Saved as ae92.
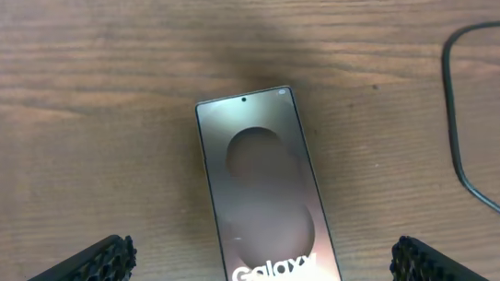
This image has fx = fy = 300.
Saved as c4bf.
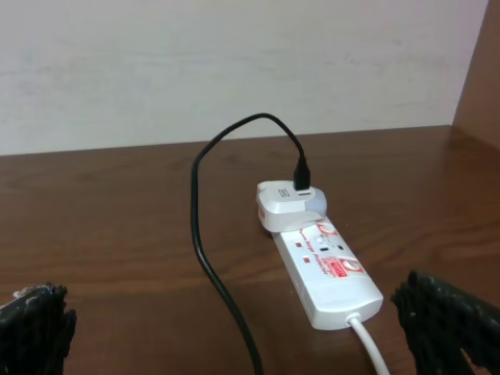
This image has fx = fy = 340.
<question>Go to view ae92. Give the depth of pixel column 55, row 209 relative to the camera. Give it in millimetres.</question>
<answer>214 mm</answer>
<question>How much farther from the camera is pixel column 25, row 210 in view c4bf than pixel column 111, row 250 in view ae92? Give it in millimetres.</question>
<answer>305 mm</answer>
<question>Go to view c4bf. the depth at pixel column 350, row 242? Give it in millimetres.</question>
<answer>377 mm</answer>
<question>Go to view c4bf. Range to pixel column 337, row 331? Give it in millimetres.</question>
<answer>279 mm</answer>
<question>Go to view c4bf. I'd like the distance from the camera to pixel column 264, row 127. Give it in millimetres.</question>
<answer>627 mm</answer>
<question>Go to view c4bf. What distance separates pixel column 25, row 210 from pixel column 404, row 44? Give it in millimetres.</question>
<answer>648 mm</answer>
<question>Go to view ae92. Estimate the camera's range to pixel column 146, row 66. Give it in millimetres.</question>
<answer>248 mm</answer>
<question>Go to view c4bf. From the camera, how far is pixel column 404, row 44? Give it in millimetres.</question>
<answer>605 mm</answer>
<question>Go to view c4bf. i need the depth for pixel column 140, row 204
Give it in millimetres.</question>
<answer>421 mm</answer>
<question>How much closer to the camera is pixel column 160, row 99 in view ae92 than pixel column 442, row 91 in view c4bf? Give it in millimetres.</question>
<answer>429 mm</answer>
